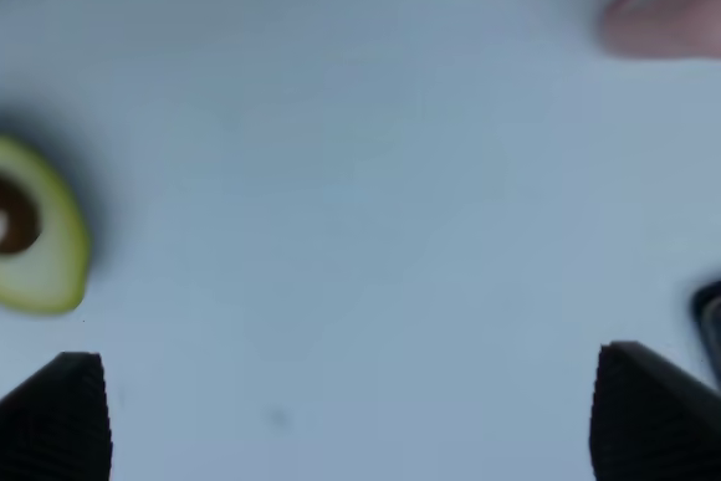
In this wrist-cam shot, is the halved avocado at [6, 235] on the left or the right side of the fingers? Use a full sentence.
The lateral correction needed for the halved avocado at [6, 235] is to the left.
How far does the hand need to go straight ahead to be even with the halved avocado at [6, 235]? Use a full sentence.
Moving straight along its axis, the tool tip reaches the level of the halved avocado at [6, 235] after 18.0cm.
